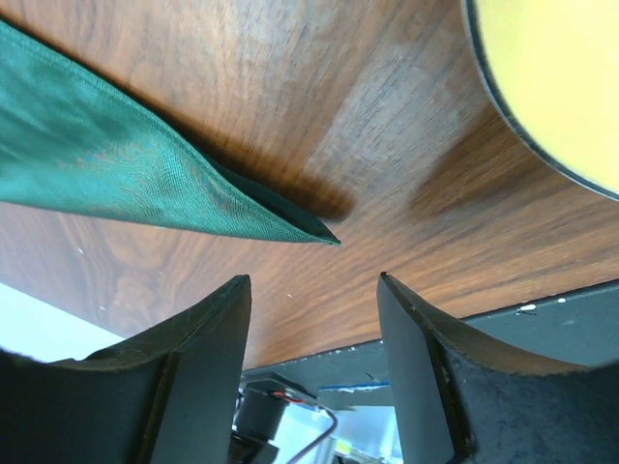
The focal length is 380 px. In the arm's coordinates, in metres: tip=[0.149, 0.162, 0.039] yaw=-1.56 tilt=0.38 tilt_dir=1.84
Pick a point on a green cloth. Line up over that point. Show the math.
Green cloth: at (84, 150)
Where the gripper would land: (333, 239)
Error right in the image: about -0.133 m
Error up in the image: about 0.003 m
Image right, in the arm's axes = (cos(yaw), sin(yaw)) = (cos(-1.56), sin(-1.56)) = (0.011, -1.000)
Image up, in the arm's axes = (-sin(yaw), cos(yaw)) = (1.000, 0.011)
Move = error right * image right + error up * image up = -0.133 * (0.011, -1.000) + 0.003 * (1.000, 0.011) = (0.002, 0.133) m
Goal = tip + move = (0.149, 0.162) + (0.002, 0.133) = (0.151, 0.295) m
Distance to move = sqrt(0.002^2 + 0.133^2) = 0.133 m
Lined up already (within 0.02 m)? 0.133 >= 0.02, so no
